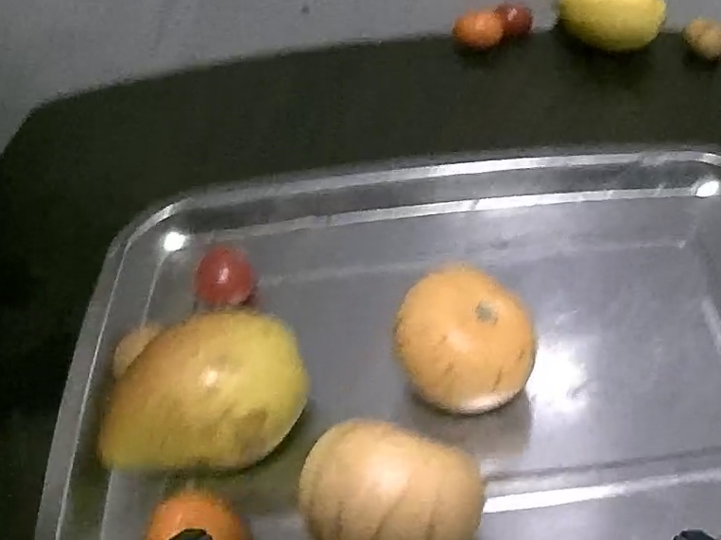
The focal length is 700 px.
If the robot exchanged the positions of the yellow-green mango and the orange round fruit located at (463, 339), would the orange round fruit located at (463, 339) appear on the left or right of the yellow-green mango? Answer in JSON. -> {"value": "left"}
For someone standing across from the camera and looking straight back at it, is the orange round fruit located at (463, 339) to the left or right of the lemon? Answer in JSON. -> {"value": "right"}
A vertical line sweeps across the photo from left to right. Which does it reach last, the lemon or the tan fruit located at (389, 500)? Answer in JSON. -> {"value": "the lemon"}
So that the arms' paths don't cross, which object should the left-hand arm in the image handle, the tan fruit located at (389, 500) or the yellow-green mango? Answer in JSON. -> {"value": "the yellow-green mango"}
